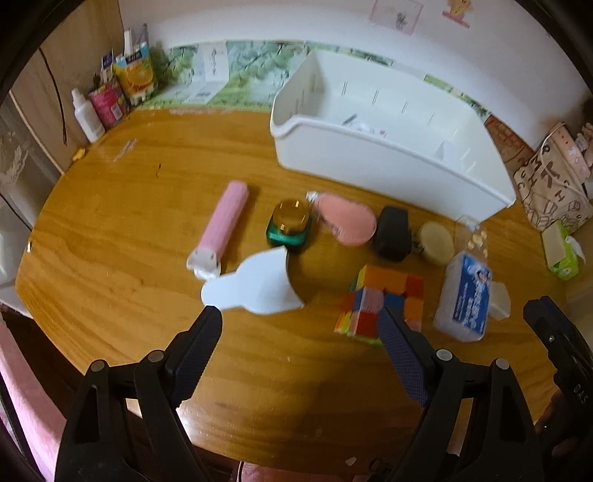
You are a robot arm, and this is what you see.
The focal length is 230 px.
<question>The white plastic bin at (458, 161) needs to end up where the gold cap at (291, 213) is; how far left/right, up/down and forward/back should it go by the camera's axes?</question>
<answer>224 millimeters to the left, 88 millimeters down, 46 millimeters back</answer>
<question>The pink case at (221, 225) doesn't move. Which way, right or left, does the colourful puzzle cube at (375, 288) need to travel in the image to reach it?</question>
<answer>left</answer>
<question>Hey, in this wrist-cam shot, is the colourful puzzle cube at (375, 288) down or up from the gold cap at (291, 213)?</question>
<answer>down</answer>
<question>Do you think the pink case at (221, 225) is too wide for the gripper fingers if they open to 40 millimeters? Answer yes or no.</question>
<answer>no</answer>
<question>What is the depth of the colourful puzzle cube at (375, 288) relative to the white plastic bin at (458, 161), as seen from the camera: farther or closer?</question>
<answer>closer</answer>
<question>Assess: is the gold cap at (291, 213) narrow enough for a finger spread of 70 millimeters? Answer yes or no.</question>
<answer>yes</answer>
